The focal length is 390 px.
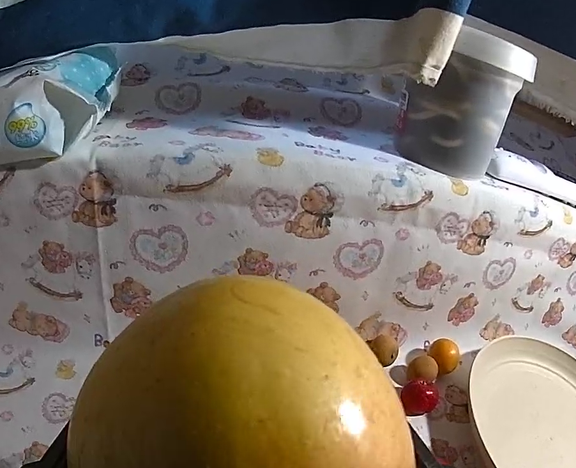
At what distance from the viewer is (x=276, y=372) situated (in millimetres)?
63

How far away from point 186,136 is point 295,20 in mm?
108

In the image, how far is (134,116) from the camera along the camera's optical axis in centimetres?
28.1

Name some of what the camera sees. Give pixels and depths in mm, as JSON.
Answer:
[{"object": "big yellow apple", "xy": [241, 440], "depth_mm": 56}]

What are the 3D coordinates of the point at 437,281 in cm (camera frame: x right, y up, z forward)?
(11.7, -3.2, 28.9)

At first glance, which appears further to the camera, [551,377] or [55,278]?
[551,377]

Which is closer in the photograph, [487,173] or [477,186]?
[477,186]

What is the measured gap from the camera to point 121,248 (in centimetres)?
23.1

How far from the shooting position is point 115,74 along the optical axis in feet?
0.81

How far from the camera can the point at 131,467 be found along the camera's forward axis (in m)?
0.06

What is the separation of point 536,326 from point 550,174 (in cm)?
15.6

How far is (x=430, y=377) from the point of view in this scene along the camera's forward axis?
0.880ft

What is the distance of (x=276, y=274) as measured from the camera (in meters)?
0.26

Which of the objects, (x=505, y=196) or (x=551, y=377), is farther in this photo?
(x=551, y=377)

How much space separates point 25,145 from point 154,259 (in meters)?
0.11

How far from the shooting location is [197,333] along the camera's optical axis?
2.66 inches

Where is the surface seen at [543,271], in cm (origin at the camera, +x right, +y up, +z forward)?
(23.9, -2.1, 30.9)

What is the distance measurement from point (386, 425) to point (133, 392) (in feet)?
0.16
